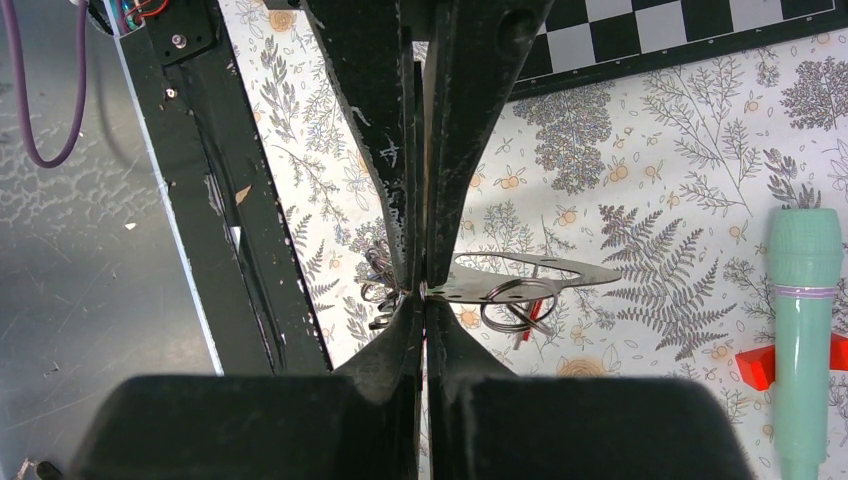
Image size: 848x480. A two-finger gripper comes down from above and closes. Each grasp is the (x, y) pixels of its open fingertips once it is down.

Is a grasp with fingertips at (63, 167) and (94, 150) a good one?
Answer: Yes

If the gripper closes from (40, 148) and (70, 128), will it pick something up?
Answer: No

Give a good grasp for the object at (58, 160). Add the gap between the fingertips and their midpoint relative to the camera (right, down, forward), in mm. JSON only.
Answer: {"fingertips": [[59, 112], [103, 169]], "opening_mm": 81, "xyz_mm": [-369, -110, 455]}

